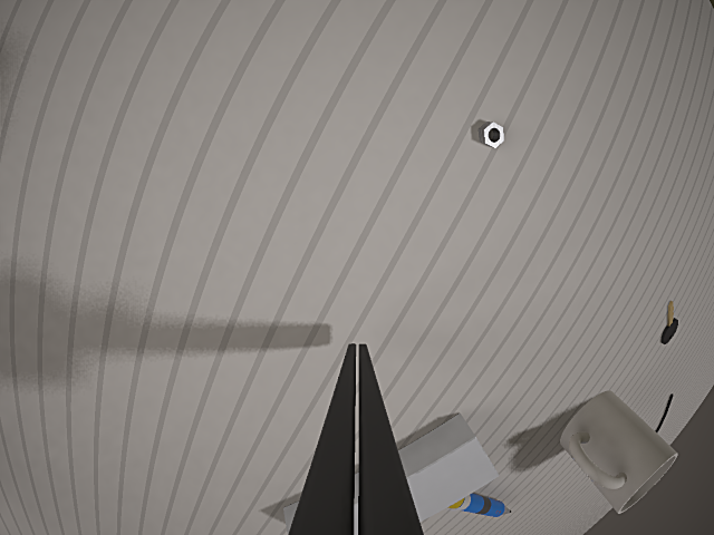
(1) Please tell me whether the box seen at [436, 469] or the marker seen at [481, 505] is farther from the camera.
Solution: marker
(2) Please tell me whether the nut seen at [497, 134] or the mug seen at [616, 449] is farther from the camera.
Solution: mug
(3) Please tell me whether the key seen at [669, 326] or the point at [306, 443] is farther from the camera.
Solution: key seen at [669, 326]
(4) Please tell me whether the point at [542, 133] or the point at [341, 45] is farther from the camera.
Solution: point at [542, 133]
